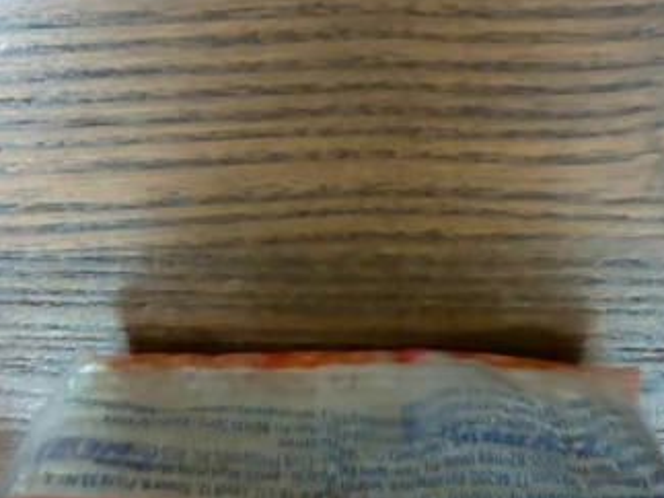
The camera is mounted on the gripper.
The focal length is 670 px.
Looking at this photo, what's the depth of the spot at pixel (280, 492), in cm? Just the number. 6.7
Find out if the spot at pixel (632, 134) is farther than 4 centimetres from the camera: Yep.
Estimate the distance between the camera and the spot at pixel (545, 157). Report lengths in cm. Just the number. 8.2
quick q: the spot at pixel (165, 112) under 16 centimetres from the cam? Yep.
